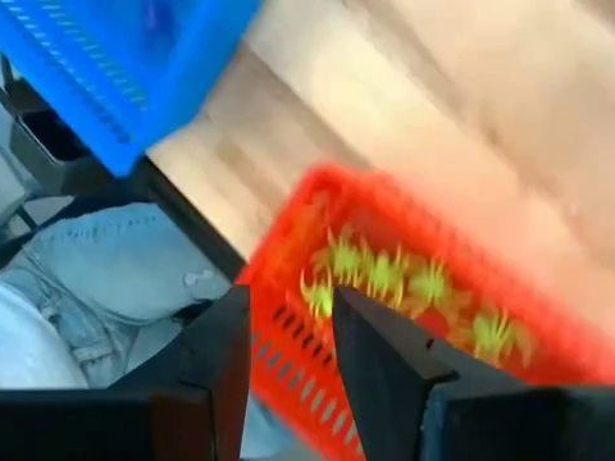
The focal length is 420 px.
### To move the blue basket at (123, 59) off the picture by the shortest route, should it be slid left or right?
Left.

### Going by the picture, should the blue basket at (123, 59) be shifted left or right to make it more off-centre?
Left.

